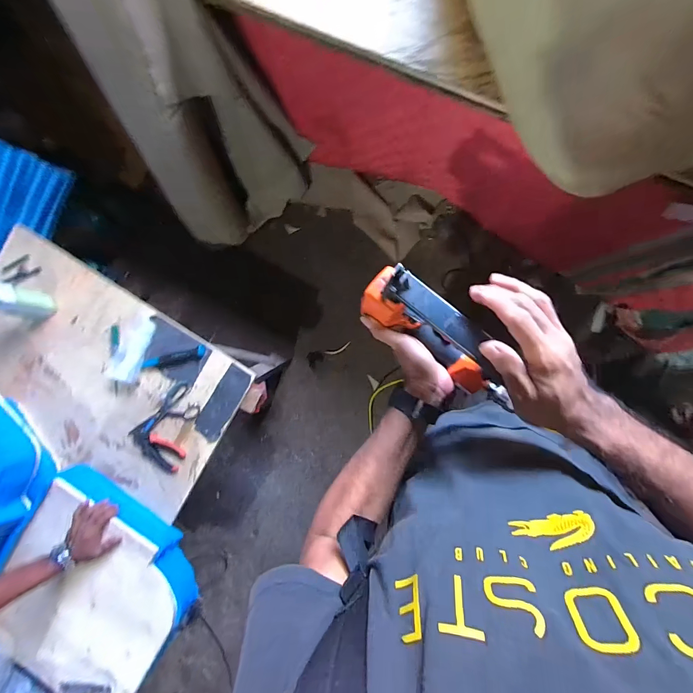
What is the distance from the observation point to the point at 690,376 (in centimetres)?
118.6

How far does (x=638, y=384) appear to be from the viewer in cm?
129.7

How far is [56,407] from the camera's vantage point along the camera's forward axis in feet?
3.389

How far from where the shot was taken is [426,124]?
1.148m

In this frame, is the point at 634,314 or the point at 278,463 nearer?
the point at 634,314

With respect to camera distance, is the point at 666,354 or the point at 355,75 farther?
the point at 666,354

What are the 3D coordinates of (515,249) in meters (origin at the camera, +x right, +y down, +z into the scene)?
(0.731, -0.421, 1.440)

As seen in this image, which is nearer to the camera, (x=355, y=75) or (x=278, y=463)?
(x=355, y=75)

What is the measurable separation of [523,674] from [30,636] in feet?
4.334

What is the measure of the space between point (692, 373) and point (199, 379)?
167.7 cm

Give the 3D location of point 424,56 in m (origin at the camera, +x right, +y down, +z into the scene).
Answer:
(0.151, -0.561, 0.642)

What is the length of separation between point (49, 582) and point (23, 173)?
1302mm

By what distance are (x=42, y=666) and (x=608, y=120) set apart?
173.2 cm

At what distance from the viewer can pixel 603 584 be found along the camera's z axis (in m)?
0.213

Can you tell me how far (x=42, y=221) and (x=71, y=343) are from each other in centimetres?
52.7

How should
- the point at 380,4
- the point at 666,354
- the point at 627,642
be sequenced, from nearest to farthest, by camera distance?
the point at 627,642, the point at 380,4, the point at 666,354

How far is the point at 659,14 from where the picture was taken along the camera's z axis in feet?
1.135

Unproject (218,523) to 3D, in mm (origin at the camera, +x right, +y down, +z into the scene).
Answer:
(-587, 812, 1523)

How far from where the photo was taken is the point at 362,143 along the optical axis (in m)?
1.279

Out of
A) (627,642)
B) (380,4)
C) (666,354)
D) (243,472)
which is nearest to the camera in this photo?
(627,642)

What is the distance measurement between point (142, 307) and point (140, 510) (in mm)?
600

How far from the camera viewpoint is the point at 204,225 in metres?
1.430

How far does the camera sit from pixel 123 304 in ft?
3.417
